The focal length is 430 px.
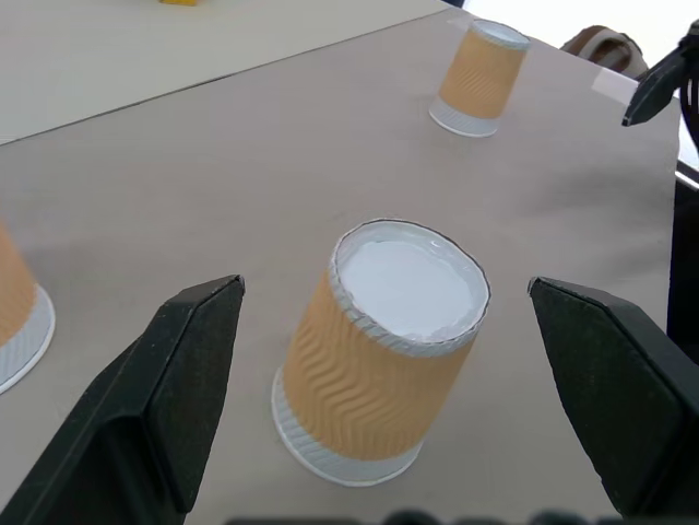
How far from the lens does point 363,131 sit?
14.27 inches

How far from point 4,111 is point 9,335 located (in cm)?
19.8

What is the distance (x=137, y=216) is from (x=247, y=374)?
0.387 feet

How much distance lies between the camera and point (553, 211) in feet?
1.120

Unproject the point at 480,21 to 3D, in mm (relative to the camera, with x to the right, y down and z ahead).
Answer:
(116, -216, 377)

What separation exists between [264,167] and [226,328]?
22.3 centimetres

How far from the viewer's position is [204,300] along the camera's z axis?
0.266ft

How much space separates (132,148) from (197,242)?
0.098m

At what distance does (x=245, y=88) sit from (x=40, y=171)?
18.0 centimetres

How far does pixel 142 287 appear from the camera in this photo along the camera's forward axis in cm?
20.9

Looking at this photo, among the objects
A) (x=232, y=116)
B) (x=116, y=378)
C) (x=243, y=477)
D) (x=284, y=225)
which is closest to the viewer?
(x=116, y=378)

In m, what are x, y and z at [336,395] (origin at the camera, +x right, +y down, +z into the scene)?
(-0.004, 0.043, 0.143)

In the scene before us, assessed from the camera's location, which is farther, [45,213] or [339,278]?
[45,213]

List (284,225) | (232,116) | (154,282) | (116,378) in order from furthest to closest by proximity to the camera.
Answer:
(232,116)
(284,225)
(154,282)
(116,378)

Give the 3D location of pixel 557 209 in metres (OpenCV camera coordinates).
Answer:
(0.168, -0.045, 0.345)

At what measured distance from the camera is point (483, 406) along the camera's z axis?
199 millimetres

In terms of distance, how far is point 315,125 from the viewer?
35.2cm

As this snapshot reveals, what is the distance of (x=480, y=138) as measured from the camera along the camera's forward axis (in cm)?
40.2

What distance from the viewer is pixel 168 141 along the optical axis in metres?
0.295

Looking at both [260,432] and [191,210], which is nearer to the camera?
[260,432]

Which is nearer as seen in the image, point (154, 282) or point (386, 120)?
point (154, 282)

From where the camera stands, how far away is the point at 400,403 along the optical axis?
5.46 inches

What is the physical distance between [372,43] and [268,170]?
308 millimetres
